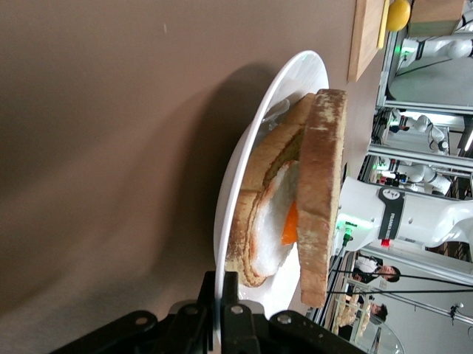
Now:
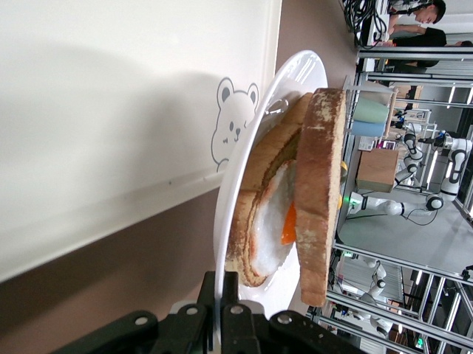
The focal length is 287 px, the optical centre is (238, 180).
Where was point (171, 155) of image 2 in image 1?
out of view
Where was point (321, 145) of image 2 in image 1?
moved
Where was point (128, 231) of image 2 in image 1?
out of view
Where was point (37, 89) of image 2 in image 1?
out of view
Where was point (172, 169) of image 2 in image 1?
out of view
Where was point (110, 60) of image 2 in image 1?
out of view
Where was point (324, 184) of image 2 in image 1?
moved
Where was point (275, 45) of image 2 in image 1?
out of view
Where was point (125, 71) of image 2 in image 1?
out of view
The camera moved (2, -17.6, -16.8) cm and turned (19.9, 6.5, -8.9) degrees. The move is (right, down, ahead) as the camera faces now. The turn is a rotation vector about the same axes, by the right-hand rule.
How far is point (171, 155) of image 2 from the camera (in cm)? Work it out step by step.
Same point in image 1: out of view, so can't triangulate
Depth by eye: about 23.8 cm
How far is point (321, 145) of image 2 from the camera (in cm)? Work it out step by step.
Same point in image 1: it moved, so can't triangulate
Depth by eye: about 15.6 cm
